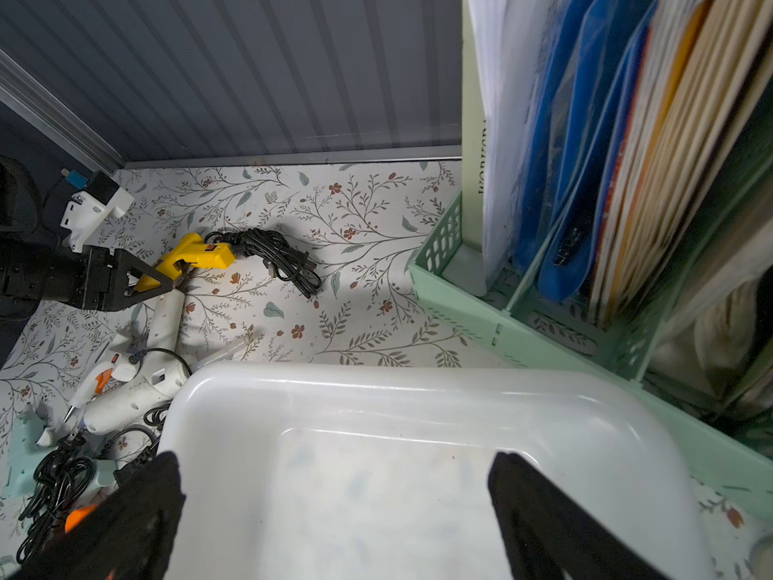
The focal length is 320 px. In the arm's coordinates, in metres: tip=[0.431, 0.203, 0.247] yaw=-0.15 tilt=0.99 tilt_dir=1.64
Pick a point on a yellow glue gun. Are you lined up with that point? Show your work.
Yellow glue gun: pixel (199, 254)
Spot straight below the gripper: (421, 472)
Error right in the picture ≈ -0.271 m
Error up in the picture ≈ 0.243 m
Picture right, in the arm's axes = (cos(yaw), sin(yaw)) = (cos(-0.15), sin(-0.15)) = (0.989, -0.149)
Picture up, in the arm's axes = (-sin(yaw), cos(yaw)) = (0.149, 0.989)
Move = error right * picture right + error up * picture up = -0.271 * (0.989, -0.149) + 0.243 * (0.149, 0.989) = (-0.232, 0.281) m
Goal = tip + move = (0.431, 0.203) + (-0.232, 0.281) = (0.199, 0.484) m
Distance to move = sqrt((-0.232)^2 + 0.281^2) = 0.364 m
Lined up (within 0.02 m)? 0.364 >= 0.02, so no
